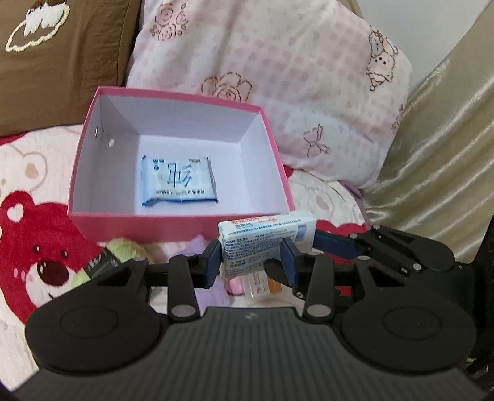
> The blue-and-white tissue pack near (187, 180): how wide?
approximately 0.068 m
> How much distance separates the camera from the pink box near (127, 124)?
approximately 0.344 m
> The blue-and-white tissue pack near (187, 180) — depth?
approximately 0.355 m
